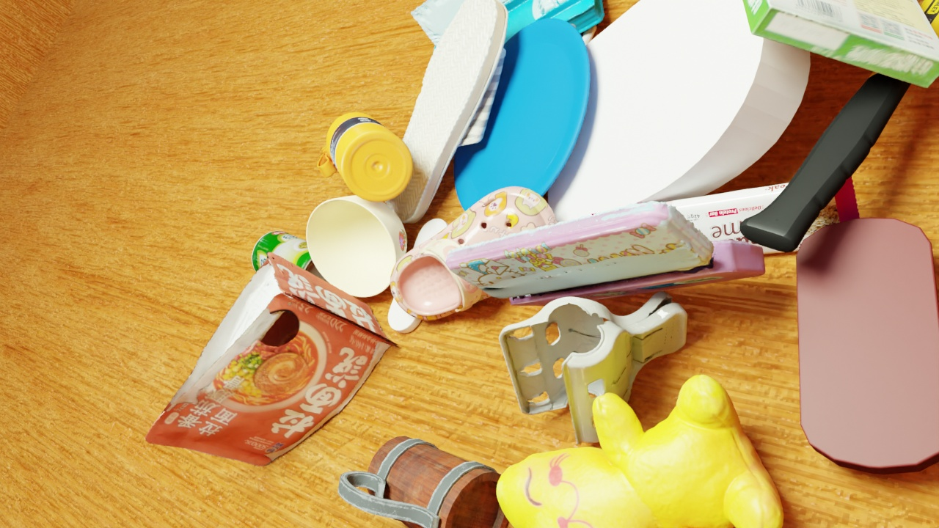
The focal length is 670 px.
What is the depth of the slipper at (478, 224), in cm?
65.6
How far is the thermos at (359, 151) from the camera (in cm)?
80.0
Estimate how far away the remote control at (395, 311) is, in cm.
75.3
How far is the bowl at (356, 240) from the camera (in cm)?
77.6
